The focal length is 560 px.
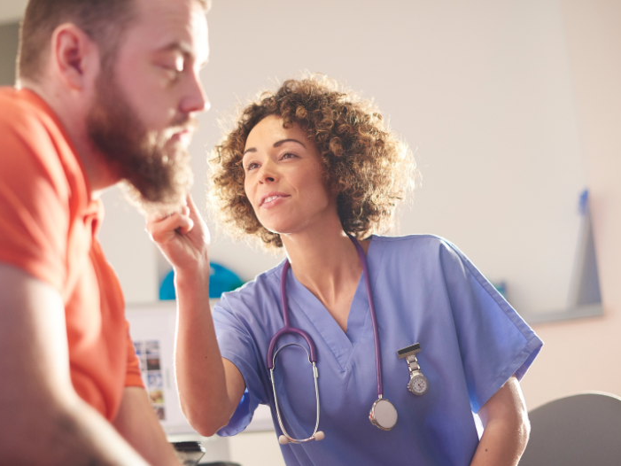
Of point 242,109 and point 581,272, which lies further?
point 581,272

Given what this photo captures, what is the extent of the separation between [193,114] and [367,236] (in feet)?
2.72

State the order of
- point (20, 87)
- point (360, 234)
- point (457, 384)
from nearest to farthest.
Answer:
1. point (20, 87)
2. point (457, 384)
3. point (360, 234)

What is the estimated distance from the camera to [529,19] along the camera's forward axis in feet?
7.69

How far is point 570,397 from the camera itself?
1246 mm

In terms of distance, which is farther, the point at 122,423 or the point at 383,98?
the point at 383,98

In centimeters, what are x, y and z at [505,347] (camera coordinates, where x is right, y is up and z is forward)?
(38, -22, 109)

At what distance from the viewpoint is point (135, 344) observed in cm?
201

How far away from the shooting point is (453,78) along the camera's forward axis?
2.38 m

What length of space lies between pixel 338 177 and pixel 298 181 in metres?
0.12

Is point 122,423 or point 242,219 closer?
point 122,423

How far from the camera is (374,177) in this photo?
4.40ft

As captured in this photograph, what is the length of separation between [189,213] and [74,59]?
1.27 feet

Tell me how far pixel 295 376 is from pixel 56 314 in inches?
30.8

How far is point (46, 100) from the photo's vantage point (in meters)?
0.54

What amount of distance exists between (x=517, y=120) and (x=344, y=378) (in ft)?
5.38

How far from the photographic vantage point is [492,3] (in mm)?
2385

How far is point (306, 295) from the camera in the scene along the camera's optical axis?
3.98ft

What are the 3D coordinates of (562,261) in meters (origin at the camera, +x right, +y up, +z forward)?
(1.00, -0.11, 2.22)

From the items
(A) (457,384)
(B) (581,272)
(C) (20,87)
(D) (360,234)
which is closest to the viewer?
(C) (20,87)

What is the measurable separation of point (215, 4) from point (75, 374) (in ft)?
7.68

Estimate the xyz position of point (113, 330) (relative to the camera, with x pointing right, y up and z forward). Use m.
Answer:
(-0.20, -0.10, 0.56)

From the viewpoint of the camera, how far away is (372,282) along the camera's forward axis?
47.4 inches
